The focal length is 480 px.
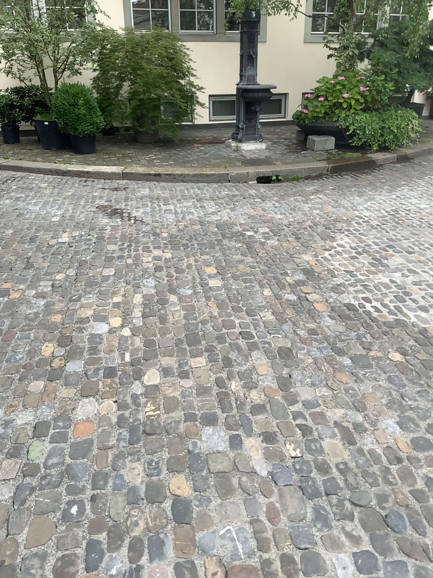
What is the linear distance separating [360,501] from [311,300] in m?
1.71

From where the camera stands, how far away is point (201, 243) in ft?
14.5

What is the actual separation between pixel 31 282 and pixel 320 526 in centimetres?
268

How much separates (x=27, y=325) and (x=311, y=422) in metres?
1.83

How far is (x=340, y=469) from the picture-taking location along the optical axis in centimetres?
199

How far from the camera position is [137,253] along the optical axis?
4164mm

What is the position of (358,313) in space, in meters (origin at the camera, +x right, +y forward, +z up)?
(0.96, 3.21, -0.21)

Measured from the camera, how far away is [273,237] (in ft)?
15.2

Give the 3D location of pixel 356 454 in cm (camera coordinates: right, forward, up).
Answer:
(61, 207, -74)

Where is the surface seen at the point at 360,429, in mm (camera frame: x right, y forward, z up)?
(668, 2207, -672)

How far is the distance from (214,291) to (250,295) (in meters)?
0.27

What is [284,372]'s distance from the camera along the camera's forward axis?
2.62 metres

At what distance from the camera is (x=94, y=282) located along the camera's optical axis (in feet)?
11.8

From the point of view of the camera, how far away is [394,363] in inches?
105

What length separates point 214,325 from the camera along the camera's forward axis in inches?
122

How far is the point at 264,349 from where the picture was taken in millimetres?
2834
